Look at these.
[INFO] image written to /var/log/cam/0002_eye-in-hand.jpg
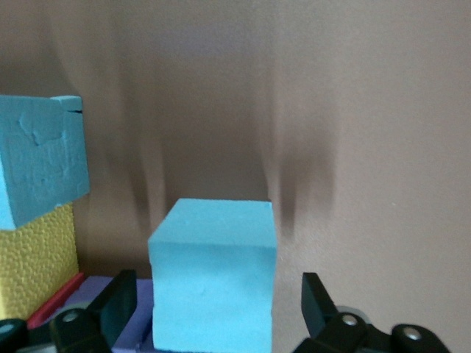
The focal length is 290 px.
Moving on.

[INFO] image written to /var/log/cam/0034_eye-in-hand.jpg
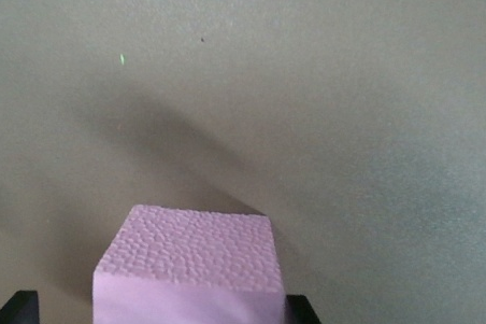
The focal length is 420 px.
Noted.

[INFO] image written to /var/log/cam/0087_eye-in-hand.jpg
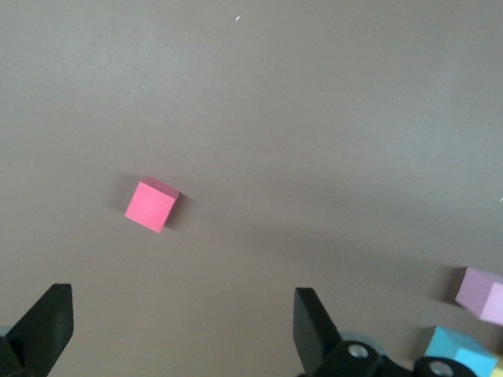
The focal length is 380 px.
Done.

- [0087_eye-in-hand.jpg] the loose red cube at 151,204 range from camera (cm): 57
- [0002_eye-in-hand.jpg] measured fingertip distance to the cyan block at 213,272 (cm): 5
